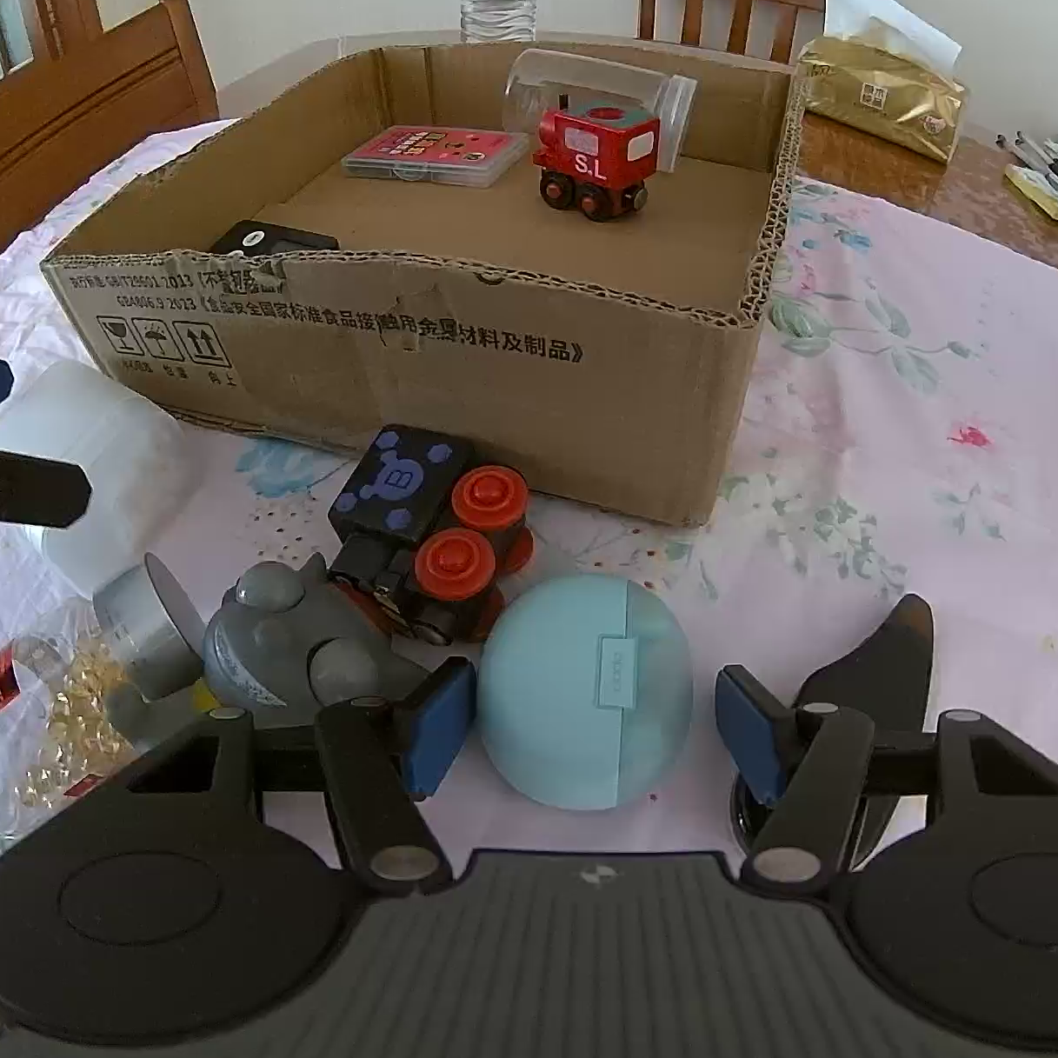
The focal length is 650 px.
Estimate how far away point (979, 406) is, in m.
0.227
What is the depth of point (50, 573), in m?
0.173
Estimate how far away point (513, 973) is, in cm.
4.2
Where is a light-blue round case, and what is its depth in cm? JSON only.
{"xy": [584, 691], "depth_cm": 12.7}
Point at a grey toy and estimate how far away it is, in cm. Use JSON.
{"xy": [297, 643], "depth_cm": 12.8}
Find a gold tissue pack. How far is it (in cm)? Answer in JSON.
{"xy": [880, 96], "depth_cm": 36.4}
